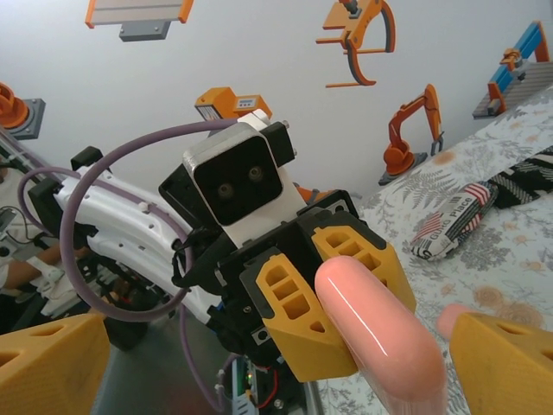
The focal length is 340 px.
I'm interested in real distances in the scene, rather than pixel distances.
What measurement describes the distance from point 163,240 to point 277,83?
1.421 ft

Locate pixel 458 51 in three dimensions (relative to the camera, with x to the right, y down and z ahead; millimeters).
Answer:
(362, -311, 675)

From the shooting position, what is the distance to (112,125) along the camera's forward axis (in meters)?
0.655

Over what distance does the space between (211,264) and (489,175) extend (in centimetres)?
52.6

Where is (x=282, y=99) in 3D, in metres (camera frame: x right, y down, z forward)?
(0.009, -0.212, 0.675)

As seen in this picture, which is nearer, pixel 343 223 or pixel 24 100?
pixel 343 223

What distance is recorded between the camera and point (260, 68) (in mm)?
643

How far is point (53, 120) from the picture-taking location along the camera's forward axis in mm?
637

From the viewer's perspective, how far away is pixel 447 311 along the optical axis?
0.414 metres

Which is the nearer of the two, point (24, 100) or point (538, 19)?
point (24, 100)

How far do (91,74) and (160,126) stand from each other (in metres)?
0.145

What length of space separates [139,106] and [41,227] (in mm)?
310

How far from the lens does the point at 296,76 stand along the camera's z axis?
2.159ft

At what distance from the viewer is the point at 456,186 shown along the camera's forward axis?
593mm

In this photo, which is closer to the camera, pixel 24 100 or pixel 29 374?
pixel 29 374

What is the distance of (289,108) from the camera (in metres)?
0.684

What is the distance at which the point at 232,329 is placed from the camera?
435mm

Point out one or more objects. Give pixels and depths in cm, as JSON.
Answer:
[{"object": "case", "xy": [380, 334], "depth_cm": 10.2}]
